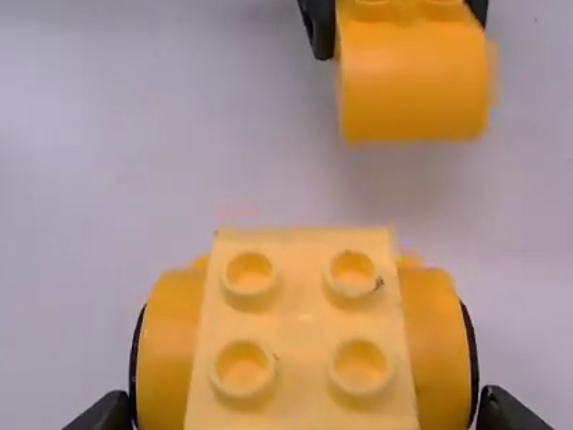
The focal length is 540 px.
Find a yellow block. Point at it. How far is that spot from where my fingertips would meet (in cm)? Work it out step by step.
Where the fingertips would meet: at (307, 420), depth ≈ 9.5 cm
Yellow block: at (414, 55), depth ≈ 11.3 cm
Ahead = object depth - fingertip depth = 11.3 - 9.5 = 1.8 cm
Right of the fingertips ≈ 2.2 cm
Down from the fingertips ≈ -7.0 cm
Straight-line distance = √(ahead² + right² + down²) = √(1.8² + 2.2² + (-7.0)²) = 7.6 cm
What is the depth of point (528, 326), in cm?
12.8
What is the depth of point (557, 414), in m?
0.11
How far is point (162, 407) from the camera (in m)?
0.09
